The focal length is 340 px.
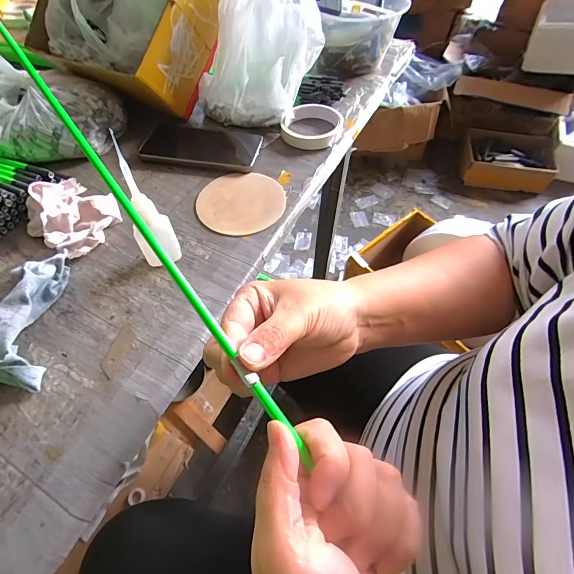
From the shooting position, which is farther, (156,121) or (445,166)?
(445,166)

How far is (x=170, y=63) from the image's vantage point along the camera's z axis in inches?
16.61

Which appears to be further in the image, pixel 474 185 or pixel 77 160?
pixel 474 185

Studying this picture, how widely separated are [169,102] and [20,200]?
22.7 centimetres

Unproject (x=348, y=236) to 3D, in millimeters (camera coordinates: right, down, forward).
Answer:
(231, -199, 1334)

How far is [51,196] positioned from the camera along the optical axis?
0.372 metres

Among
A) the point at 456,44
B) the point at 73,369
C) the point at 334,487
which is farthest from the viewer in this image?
the point at 456,44

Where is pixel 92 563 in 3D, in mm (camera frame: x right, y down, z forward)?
(-193, 271, 346)

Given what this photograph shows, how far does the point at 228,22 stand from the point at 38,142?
29.4cm

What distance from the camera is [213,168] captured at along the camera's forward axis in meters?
0.435

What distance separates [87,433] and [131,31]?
1.596 feet

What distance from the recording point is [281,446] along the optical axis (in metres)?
0.171

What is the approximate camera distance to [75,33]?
0.440 m

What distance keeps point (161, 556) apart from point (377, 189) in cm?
136.7

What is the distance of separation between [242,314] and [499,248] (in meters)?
0.245

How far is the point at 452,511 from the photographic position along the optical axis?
225mm

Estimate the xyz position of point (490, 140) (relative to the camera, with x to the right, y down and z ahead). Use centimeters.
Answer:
(79.5, -58.3, 136.6)

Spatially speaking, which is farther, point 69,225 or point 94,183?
point 94,183

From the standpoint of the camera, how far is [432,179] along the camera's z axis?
4.623 ft

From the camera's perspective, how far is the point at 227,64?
46.7cm

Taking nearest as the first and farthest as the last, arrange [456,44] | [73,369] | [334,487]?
[334,487]
[73,369]
[456,44]

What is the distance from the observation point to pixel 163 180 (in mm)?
435

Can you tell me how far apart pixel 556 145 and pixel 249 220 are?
144.4 centimetres
